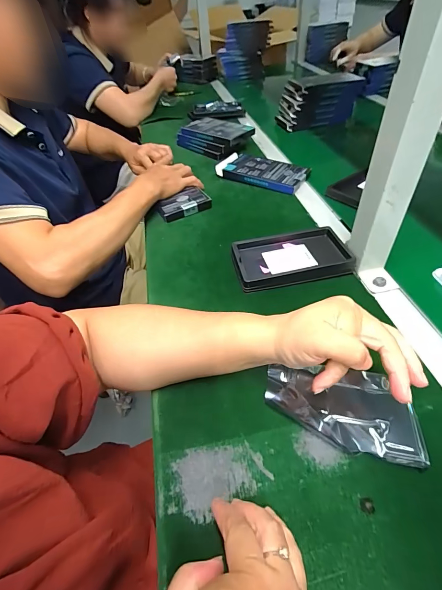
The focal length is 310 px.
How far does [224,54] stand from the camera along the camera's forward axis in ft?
4.253

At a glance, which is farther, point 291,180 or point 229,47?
point 229,47

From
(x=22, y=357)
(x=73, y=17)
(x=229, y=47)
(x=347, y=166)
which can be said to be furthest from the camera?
(x=229, y=47)

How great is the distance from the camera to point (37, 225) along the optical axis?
0.447 metres

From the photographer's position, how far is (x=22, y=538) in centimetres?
20.7

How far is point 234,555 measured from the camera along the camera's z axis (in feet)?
0.597

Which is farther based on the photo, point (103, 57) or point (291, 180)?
point (103, 57)

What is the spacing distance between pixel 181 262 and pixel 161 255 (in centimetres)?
4.3

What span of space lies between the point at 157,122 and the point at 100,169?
336 millimetres

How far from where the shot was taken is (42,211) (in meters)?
0.468

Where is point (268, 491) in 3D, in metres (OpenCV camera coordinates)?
(0.040, 0.168, 0.264)

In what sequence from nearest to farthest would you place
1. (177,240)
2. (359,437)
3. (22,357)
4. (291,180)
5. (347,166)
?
(22,357) → (359,437) → (177,240) → (291,180) → (347,166)

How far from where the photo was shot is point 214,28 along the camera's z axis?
2002 mm

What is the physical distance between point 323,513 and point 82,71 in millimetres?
1218

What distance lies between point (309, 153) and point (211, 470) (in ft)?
2.842

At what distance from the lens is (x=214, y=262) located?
0.477 m

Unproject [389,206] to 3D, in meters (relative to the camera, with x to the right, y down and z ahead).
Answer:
(0.200, -0.105, 0.369)

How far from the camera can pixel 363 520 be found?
24.6 cm

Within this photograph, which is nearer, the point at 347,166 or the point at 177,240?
the point at 177,240

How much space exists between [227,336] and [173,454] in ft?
0.396

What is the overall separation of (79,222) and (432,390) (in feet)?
1.640

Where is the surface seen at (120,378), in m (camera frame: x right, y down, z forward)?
(-0.101, 0.084, 0.311)

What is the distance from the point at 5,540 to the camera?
200mm
